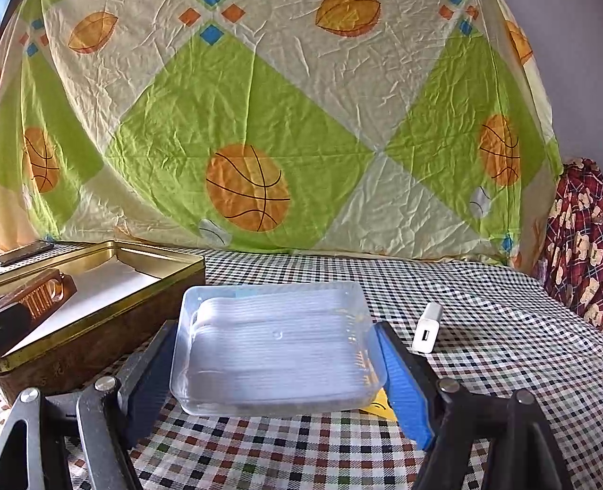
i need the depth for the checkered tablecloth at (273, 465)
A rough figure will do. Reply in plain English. The camera sees the checkered tablecloth at (273, 465) at a depth of 5in.
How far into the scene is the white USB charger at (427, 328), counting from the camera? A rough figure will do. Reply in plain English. The picture puts the white USB charger at (427, 328) at a depth of 10in.
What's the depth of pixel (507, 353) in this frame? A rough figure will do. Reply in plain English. Seen from the camera, pixel (507, 353) lies at a depth of 10in.
